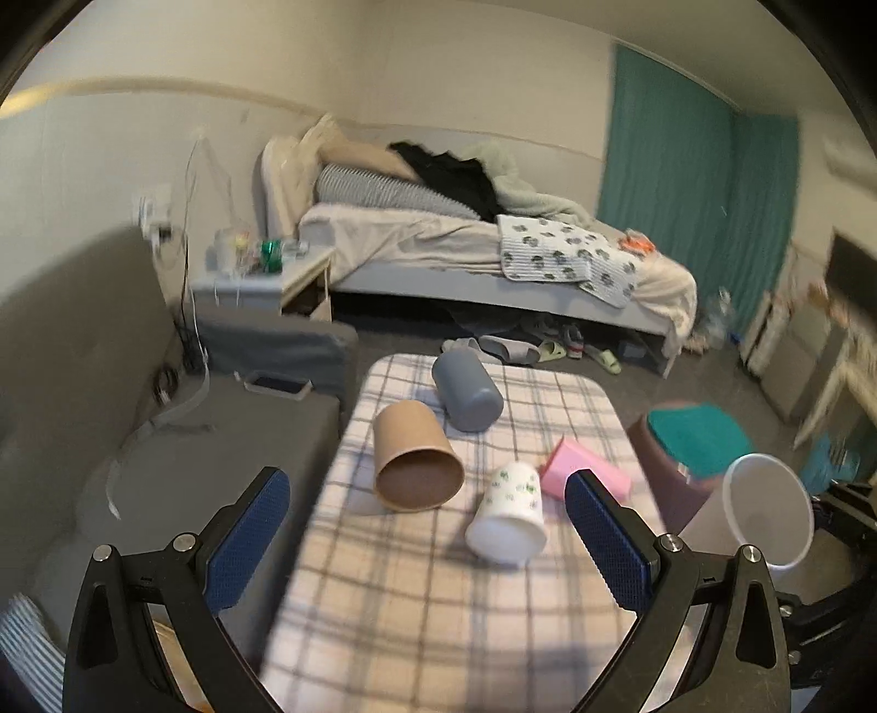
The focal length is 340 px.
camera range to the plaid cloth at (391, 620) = 23 cm
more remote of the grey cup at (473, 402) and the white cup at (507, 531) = the grey cup
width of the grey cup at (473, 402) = 7 cm
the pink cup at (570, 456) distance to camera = 32 cm
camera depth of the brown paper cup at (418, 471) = 37 cm
